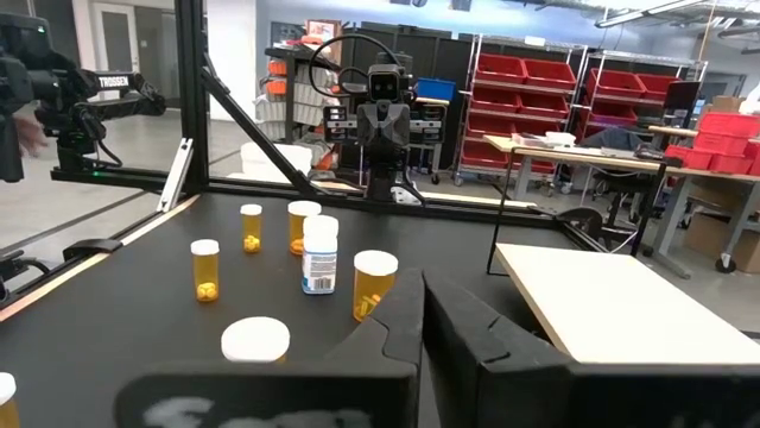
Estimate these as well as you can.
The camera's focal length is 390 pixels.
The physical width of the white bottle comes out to 3.7 centimeters.
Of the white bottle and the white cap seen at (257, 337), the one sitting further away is the white bottle.
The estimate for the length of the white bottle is 8.9 centimeters.
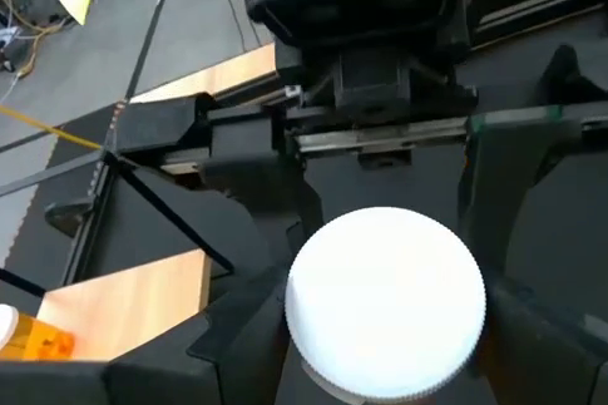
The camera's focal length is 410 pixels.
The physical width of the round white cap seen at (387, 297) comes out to 4.3 centimeters.
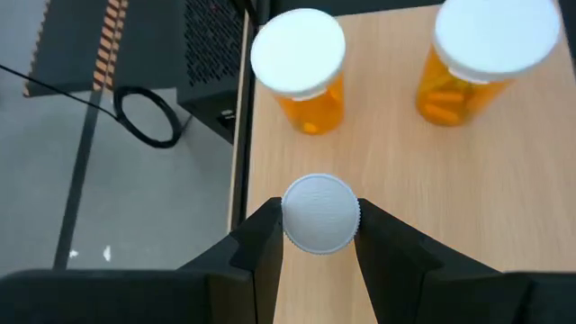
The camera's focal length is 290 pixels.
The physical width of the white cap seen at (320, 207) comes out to 2.5 centimeters.
